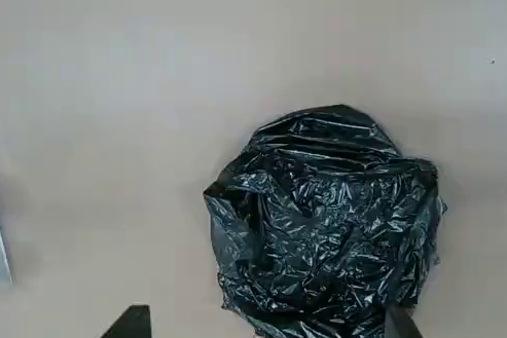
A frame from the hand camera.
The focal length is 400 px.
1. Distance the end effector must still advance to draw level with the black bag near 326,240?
17.2 in
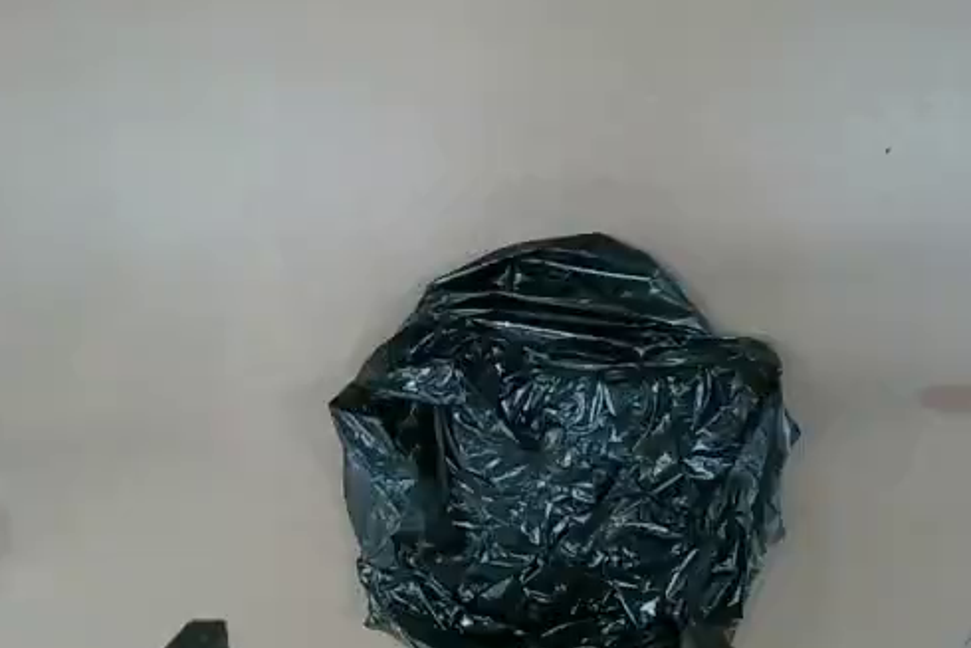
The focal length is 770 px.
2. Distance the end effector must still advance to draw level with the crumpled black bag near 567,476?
17.0 in
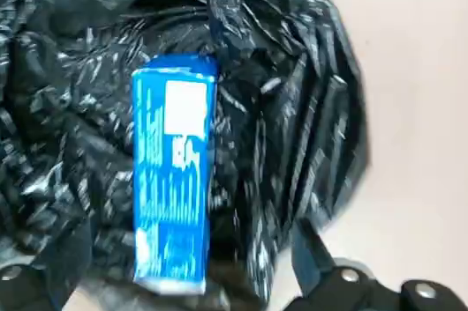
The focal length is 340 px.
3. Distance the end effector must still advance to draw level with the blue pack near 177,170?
3.4 in
